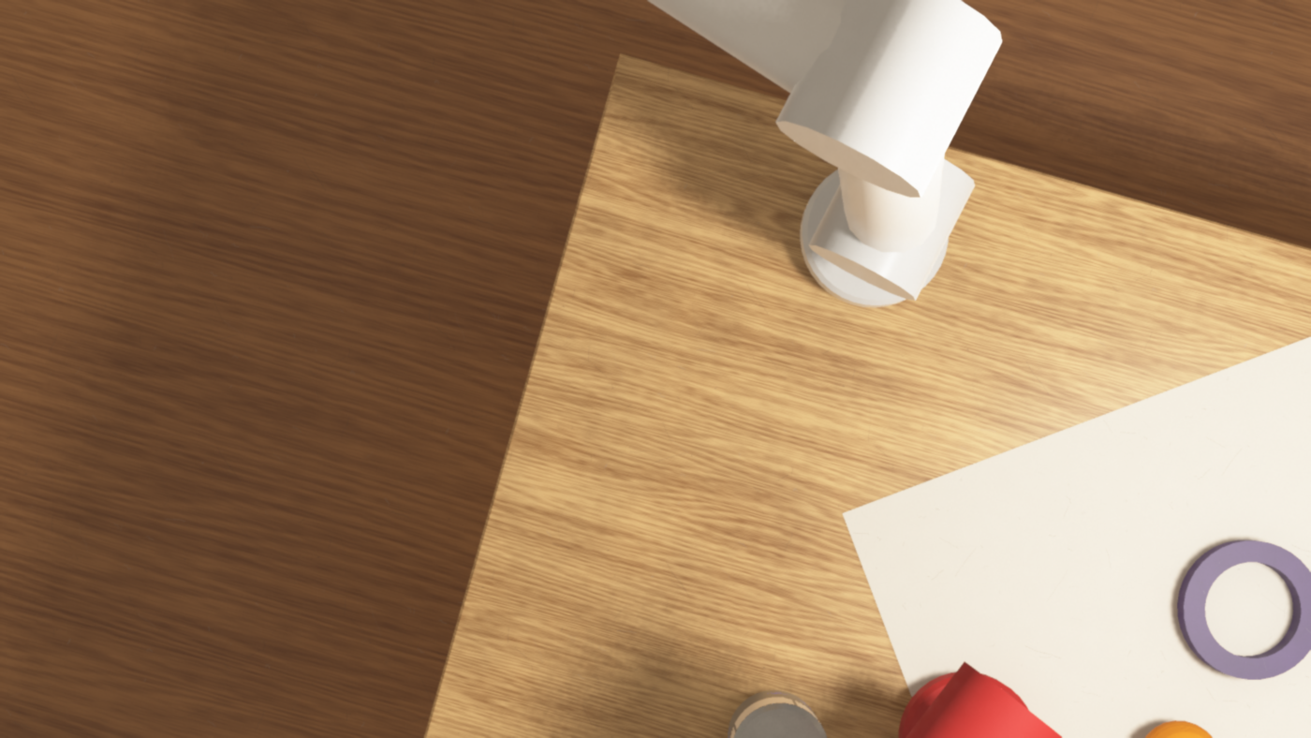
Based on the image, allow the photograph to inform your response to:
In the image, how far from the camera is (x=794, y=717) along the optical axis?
5.928ft

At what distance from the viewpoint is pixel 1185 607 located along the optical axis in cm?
189.5

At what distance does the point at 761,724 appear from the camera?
71.12 inches

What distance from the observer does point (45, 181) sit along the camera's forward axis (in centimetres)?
260.7

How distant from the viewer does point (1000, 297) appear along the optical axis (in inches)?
75.95

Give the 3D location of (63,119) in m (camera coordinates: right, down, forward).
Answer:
(-0.646, -0.272, 2.610)

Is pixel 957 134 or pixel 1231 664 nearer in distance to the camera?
pixel 1231 664

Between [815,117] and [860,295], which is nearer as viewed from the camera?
[815,117]

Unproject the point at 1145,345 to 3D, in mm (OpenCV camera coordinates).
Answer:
(395, -19, 1928)

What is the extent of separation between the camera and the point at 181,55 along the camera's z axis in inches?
102.85

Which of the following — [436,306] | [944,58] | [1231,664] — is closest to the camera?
[944,58]

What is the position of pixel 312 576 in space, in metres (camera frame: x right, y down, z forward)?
(-0.372, 0.225, 2.591)

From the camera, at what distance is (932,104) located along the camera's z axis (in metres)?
1.265

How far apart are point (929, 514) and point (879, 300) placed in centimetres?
17.9

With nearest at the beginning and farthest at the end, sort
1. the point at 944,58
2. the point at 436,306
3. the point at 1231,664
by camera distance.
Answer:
the point at 944,58 < the point at 1231,664 < the point at 436,306

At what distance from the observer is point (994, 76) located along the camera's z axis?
2612 millimetres

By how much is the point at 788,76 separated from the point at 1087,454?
2.357 feet

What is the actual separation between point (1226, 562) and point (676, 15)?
0.793m

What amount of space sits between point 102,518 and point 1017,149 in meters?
1.072

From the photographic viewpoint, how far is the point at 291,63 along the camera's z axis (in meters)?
2.612

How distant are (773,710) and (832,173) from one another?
1.400 feet

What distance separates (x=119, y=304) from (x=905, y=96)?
59.99 inches

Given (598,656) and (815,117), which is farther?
(598,656)
